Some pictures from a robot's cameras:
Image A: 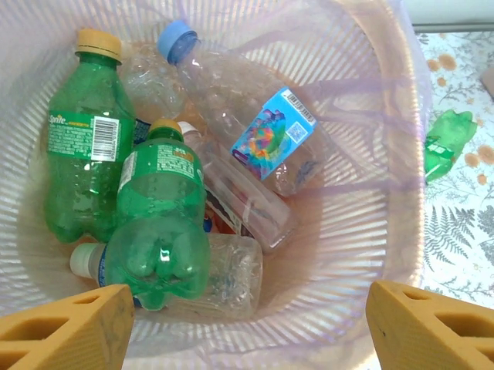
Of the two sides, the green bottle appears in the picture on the left.
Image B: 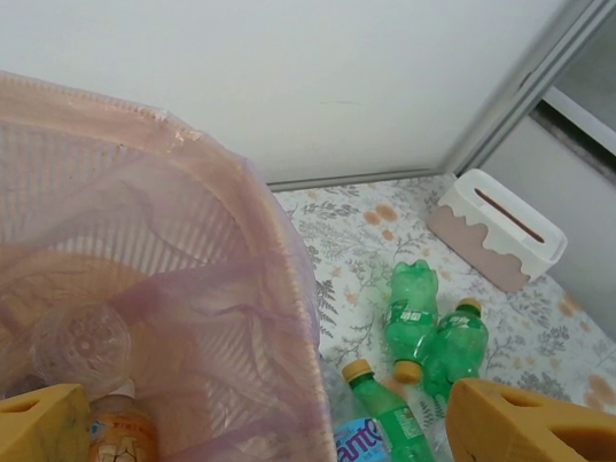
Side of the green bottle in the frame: right.
